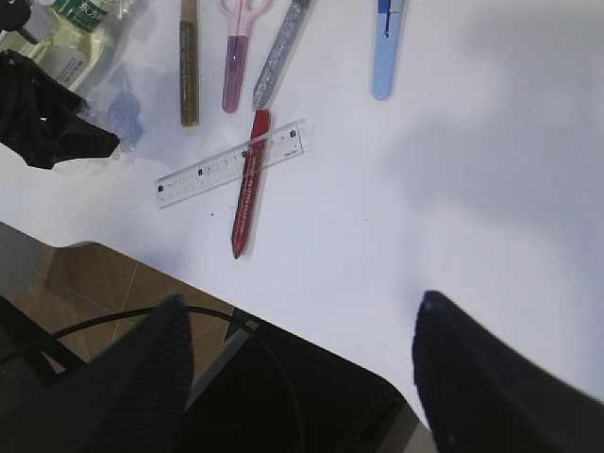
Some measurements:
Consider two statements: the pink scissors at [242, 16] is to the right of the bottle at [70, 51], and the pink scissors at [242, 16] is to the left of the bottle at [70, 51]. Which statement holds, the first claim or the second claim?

The first claim

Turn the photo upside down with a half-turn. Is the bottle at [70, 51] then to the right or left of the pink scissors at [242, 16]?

Right

